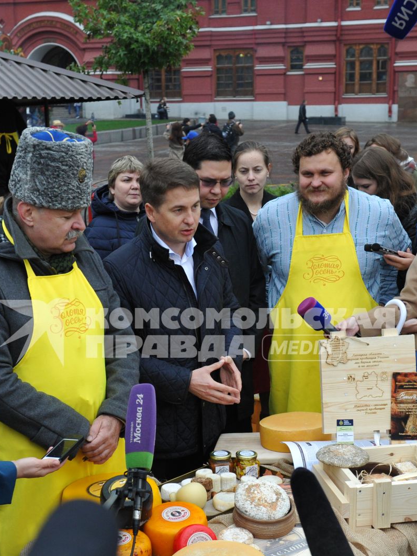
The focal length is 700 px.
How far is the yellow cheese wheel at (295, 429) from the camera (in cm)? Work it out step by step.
Edges: (263, 447), (330, 434)
Real size: about 30.8 cm
Apparent size = sqrt((330 - 263)^2 + (447 - 434)^2) = 68 px
Distance = focal length * real size / apparent size = 700 * 30.8 / 68 = 317.1 cm
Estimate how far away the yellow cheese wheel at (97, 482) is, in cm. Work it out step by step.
Edges: (63, 489), (160, 492)
Real size: about 35.3 cm
Apparent size = sqrt((160 - 63)^2 + (492 - 489)^2) = 97 px
Distance = focal length * real size / apparent size = 700 * 35.3 / 97 = 254.7 cm
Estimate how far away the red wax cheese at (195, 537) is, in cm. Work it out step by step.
Edges: (173, 546), (214, 533)
Real size: about 15.2 cm
Apparent size = sqrt((214 - 173)^2 + (546 - 533)^2) = 43 px
Distance = focal length * real size / apparent size = 700 * 15.2 / 43 = 247.4 cm
